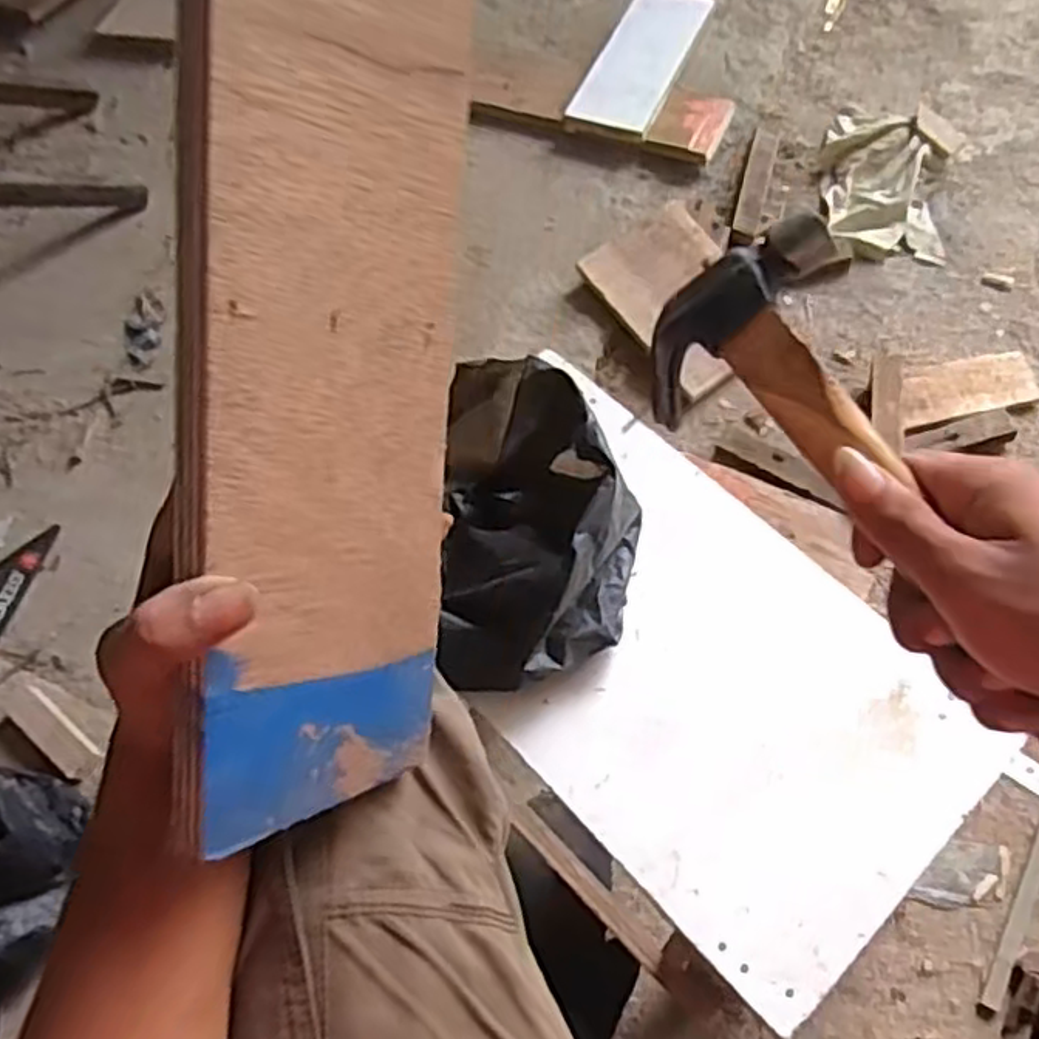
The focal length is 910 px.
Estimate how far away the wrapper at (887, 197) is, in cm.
109.6
